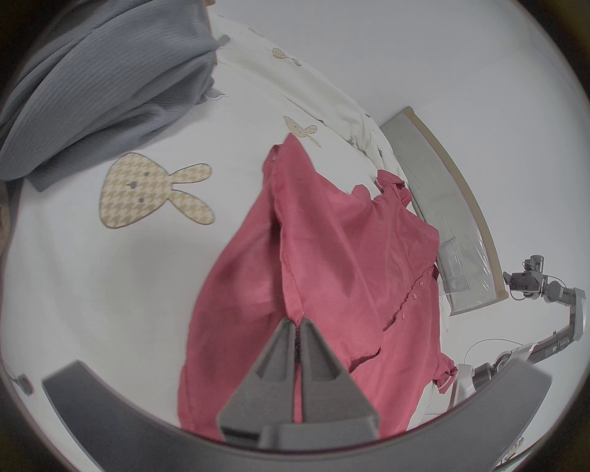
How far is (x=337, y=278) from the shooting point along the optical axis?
10.5cm

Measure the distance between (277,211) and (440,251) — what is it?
0.742 metres

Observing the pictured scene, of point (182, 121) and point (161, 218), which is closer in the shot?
point (161, 218)

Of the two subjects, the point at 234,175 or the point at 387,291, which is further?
the point at 387,291

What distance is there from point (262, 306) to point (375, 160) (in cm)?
61.0

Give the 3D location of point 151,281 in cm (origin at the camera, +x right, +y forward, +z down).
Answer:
(-7.5, 6.4, 2.4)

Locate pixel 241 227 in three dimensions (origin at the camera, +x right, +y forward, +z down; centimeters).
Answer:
(-3.7, 10.5, -0.6)

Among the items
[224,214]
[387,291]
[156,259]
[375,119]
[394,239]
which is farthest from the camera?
[375,119]

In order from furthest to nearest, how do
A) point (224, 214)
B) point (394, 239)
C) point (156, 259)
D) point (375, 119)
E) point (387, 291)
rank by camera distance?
1. point (375, 119)
2. point (394, 239)
3. point (387, 291)
4. point (224, 214)
5. point (156, 259)

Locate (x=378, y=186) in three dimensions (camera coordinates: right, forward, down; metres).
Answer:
(0.223, 0.389, -0.134)

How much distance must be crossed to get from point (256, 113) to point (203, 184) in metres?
0.168

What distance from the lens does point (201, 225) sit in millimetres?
93

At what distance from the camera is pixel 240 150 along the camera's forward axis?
0.143m

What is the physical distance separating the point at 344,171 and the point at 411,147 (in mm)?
1092

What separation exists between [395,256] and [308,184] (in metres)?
0.235

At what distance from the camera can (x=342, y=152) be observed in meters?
0.345

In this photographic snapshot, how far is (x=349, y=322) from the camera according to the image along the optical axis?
0.331 ft

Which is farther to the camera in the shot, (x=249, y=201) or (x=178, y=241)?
(x=249, y=201)

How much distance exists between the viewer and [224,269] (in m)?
0.086

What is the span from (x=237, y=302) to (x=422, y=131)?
145.3 centimetres

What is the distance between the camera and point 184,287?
0.074 m

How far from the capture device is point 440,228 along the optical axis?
796 mm

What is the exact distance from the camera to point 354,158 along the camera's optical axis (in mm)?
397
